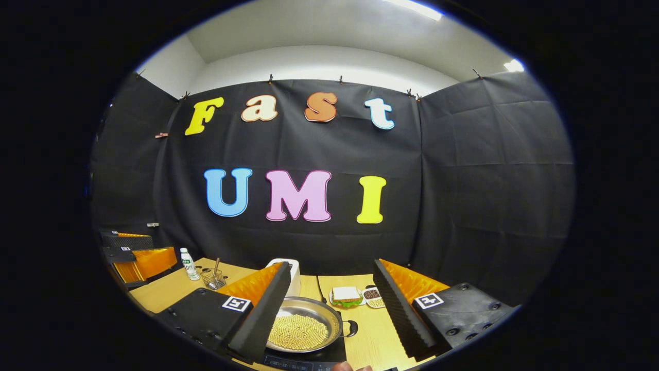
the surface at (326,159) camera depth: 97.8 cm
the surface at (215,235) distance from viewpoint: 86.0 cm
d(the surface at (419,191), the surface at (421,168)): 18.8 cm
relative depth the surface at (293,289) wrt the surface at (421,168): -55.3 cm
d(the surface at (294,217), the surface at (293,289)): 49.8 cm
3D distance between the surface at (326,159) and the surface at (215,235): 90.9 cm
